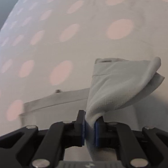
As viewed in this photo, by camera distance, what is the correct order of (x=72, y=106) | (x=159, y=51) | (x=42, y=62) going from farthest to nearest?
(x=42, y=62)
(x=72, y=106)
(x=159, y=51)

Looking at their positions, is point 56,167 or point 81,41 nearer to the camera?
point 56,167

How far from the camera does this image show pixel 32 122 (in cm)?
38.9

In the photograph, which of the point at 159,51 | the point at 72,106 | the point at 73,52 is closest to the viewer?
the point at 159,51

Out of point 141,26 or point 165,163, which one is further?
point 141,26

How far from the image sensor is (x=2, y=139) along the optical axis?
75 mm

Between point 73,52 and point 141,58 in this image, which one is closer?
point 141,58

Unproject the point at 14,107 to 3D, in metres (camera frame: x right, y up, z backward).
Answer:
(-0.215, -0.072, -0.485)

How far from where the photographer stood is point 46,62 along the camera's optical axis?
502mm

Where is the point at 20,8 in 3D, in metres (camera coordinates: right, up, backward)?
(-0.471, 0.547, -1.073)

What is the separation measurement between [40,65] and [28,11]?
0.561 m

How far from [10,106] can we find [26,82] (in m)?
0.096

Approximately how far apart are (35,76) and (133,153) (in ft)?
1.533

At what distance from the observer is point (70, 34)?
50.9cm

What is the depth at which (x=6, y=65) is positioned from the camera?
2.208 feet

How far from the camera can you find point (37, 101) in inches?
16.26

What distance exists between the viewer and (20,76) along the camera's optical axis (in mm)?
550

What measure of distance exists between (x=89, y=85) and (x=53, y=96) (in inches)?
3.79

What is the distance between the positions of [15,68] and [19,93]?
0.505 feet

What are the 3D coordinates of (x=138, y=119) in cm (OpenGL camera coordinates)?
(9.2, -6.1, -27.1)

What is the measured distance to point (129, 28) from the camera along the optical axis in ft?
1.263

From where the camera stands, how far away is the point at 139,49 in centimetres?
34.0

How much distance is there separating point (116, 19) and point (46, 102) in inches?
11.20
